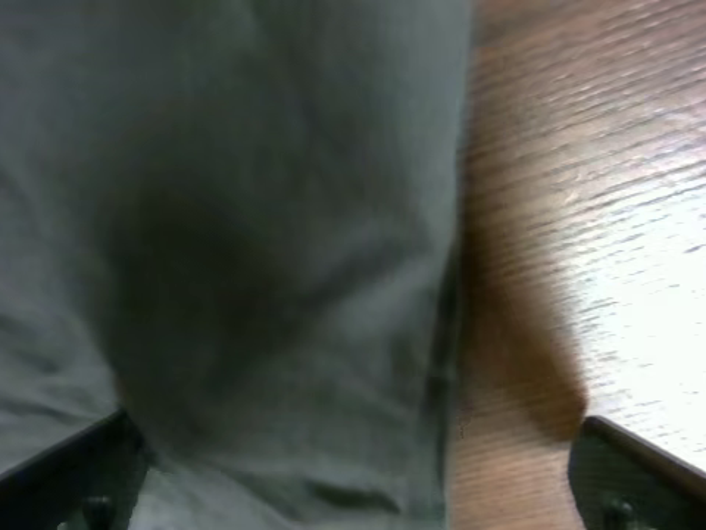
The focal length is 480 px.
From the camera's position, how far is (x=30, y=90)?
7.6 centimetres

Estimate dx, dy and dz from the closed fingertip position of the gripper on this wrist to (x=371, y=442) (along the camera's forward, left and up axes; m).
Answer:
(0.010, -0.003, -0.005)

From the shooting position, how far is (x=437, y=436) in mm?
104

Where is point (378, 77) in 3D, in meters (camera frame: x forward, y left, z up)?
(0.074, -0.004, 0.029)

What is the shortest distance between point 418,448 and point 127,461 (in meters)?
0.059

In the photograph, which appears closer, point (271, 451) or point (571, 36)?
point (571, 36)

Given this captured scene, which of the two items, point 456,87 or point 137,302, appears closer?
point 456,87

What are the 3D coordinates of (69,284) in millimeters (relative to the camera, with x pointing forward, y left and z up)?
(93, 55, -4)

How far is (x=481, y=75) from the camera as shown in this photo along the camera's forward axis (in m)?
0.072

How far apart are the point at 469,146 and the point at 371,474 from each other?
2.99 inches

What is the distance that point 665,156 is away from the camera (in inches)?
3.01

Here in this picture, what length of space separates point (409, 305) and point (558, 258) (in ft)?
0.092

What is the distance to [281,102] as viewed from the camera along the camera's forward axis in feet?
0.253

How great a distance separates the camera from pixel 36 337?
9.8cm

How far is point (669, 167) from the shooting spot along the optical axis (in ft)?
0.253

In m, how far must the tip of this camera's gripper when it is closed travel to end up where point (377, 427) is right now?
0.009

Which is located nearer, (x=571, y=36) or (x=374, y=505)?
(x=571, y=36)

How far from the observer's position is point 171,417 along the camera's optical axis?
10.4 cm

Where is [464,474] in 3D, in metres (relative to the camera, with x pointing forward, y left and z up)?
(0.108, -0.025, -0.048)

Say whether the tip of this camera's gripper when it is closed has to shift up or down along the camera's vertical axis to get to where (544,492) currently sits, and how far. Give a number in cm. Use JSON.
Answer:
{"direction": "down", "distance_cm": 1.8}

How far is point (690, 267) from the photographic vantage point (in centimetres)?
8.4

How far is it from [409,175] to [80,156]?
0.183ft

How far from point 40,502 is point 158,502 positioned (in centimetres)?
5.6

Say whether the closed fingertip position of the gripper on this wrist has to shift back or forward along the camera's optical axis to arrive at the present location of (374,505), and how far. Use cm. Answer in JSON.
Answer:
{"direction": "forward", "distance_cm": 1.8}

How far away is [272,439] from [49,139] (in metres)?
0.073
